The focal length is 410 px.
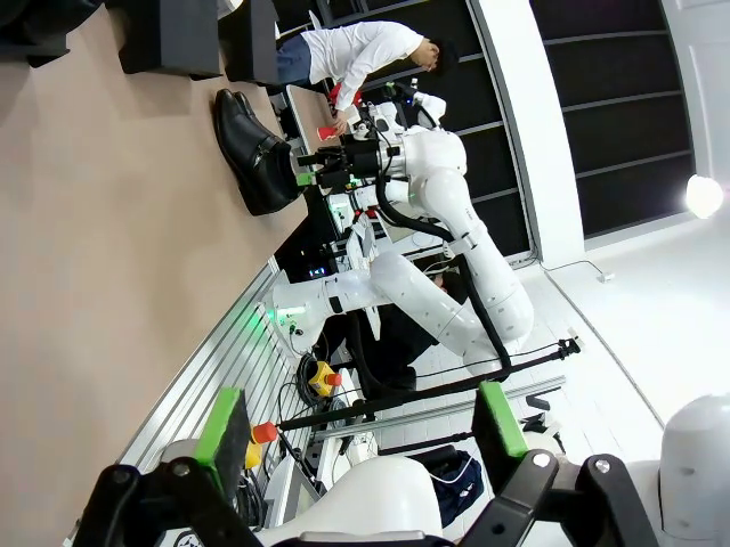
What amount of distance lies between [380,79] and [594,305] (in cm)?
291.7

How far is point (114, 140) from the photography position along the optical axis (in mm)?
428

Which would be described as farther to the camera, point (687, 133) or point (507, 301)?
point (687, 133)

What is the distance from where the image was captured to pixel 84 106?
0.375 metres

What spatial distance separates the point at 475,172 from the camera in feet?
13.089

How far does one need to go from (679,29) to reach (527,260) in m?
3.013

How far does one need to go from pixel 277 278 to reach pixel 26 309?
0.912 m

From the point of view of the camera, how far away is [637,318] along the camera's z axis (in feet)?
8.965

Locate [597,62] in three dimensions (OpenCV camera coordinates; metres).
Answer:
(2.223, -2.080, 3.121)

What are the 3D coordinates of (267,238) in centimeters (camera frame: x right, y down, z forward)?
(-20.4, -8.7, 85.4)

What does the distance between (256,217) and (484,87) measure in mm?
3598

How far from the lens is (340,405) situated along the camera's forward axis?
1264 mm

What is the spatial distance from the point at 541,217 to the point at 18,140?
398.8 centimetres

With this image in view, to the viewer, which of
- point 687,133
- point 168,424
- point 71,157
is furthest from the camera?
point 687,133

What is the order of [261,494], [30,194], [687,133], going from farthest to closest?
[687,133]
[261,494]
[30,194]

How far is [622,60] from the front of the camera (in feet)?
10.034

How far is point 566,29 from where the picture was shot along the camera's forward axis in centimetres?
305.2

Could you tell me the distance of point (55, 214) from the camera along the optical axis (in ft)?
1.048

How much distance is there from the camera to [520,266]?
402.5 centimetres

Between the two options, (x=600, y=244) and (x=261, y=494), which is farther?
(x=600, y=244)

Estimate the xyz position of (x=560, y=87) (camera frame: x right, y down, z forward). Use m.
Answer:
(1.842, -1.808, 3.288)

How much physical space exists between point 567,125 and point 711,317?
2.173 metres
